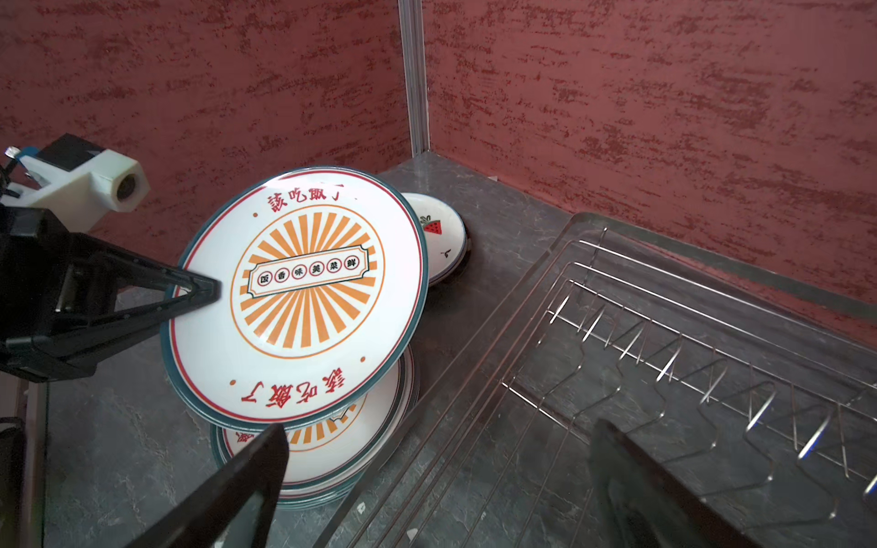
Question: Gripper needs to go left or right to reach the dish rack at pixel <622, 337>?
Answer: right

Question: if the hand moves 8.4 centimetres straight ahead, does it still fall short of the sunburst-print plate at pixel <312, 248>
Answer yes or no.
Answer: Yes.

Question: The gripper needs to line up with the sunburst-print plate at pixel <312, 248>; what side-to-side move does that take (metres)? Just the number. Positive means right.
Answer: -0.089

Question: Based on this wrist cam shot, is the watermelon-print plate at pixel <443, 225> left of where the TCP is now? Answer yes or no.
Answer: No.

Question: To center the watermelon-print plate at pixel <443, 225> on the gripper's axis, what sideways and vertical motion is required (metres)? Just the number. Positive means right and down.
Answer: [0.021, 0.077]

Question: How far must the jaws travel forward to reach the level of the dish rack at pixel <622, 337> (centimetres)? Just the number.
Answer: 22.7

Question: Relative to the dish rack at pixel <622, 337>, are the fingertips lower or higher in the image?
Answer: Lower.

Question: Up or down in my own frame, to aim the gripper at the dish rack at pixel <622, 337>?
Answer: down

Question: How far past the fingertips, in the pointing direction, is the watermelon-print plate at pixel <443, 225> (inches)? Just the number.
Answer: 15.8

